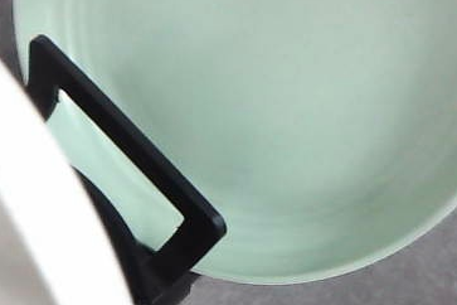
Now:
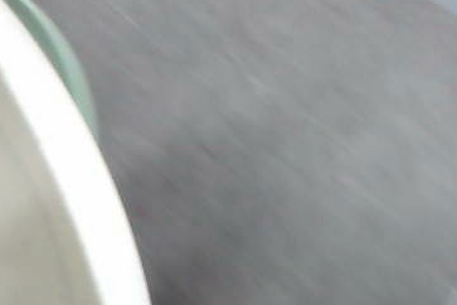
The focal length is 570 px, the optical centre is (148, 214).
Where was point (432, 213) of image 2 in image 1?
out of view
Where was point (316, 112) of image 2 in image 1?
out of view
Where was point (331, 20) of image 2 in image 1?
out of view
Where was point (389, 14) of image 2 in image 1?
out of view
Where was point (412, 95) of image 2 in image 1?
out of view
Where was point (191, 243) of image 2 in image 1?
out of view
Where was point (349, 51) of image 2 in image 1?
out of view
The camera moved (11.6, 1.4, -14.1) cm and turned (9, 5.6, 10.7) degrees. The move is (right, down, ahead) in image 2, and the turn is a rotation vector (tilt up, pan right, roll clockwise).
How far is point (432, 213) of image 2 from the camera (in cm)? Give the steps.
Same point in image 1: out of view, so can't triangulate
Depth ~ 52.0 cm
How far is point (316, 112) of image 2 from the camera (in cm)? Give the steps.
Same point in image 1: out of view, so can't triangulate
Depth ~ 56.2 cm
